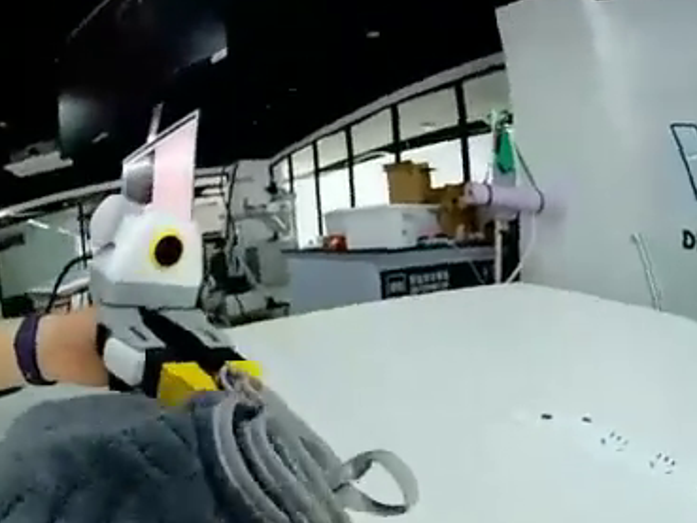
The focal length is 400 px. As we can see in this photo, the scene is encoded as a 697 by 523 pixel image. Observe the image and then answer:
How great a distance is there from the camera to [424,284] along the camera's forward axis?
2.264 metres

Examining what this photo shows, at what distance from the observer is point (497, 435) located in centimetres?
25.0

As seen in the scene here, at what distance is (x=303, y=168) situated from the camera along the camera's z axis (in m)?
6.079

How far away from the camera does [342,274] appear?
93.05 inches

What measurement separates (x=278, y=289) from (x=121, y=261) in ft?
14.486

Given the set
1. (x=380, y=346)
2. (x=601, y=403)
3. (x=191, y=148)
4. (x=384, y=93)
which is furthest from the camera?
(x=384, y=93)

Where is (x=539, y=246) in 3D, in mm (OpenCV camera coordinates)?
(1185, -151, 2316)

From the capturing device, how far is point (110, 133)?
0.722 metres

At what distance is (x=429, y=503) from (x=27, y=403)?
0.457m

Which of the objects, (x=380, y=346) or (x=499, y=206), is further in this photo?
(x=499, y=206)

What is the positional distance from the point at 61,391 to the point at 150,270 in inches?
11.56

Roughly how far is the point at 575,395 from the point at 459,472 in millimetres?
166

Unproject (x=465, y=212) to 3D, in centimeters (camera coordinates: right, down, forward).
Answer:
(78.0, -35.7, 261.8)

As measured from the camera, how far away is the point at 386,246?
2.192m

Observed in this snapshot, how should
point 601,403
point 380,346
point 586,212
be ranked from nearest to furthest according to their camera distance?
point 601,403 → point 380,346 → point 586,212

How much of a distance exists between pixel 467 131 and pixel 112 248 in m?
3.890

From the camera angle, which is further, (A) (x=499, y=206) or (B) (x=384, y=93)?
(B) (x=384, y=93)

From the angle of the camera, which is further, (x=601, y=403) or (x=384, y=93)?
(x=384, y=93)

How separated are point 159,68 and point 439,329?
0.626 m

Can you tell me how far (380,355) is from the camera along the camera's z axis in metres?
0.438

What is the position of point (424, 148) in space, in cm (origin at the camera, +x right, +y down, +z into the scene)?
(81.0, -126.5, 420.1)

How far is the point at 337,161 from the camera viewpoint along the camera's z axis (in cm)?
557.0

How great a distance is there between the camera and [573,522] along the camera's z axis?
0.497 ft
